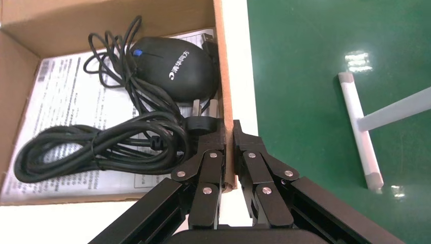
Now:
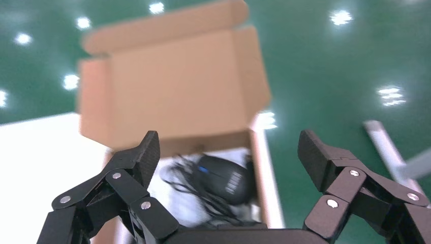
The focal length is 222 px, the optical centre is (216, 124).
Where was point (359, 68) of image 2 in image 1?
[345, 15]
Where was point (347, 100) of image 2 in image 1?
[327, 48]
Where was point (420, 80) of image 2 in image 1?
[398, 38]
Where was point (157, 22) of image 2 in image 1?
out of view
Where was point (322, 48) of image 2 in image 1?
out of view
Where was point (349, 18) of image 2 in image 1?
out of view
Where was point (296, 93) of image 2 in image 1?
[277, 32]
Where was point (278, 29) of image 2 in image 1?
out of view
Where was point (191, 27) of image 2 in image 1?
out of view
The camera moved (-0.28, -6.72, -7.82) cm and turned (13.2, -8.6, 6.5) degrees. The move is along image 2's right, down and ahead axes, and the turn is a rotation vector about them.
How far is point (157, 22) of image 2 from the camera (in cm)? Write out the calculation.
In image 1: out of view, so can't triangulate
Estimated depth: about 39.2 cm
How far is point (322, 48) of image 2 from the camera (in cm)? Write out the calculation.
In image 1: out of view, so can't triangulate
Estimated depth: about 120.3 cm
